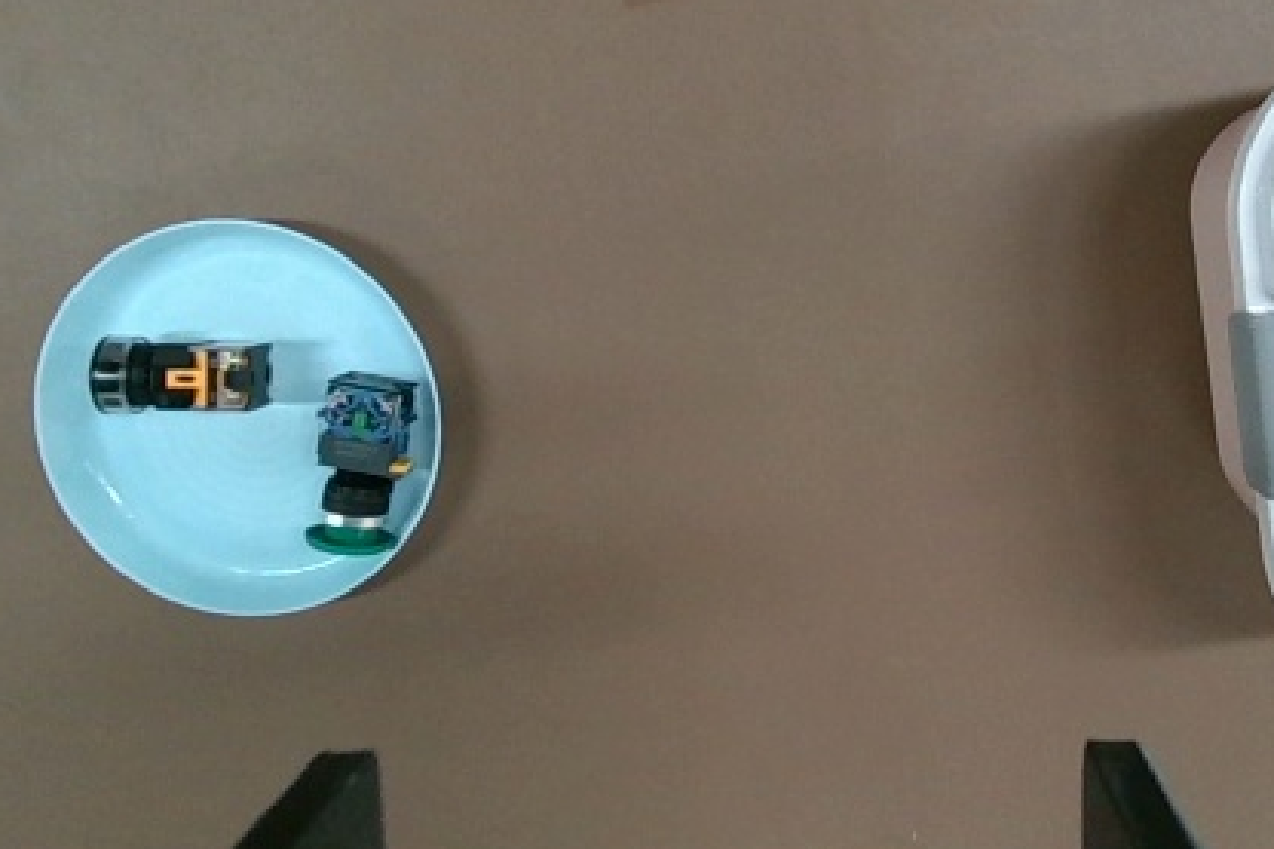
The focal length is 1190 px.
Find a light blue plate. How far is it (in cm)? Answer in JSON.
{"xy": [197, 504], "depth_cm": 56.2}
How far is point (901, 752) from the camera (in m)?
0.58
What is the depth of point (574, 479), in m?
0.56
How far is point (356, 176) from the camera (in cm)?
54.0
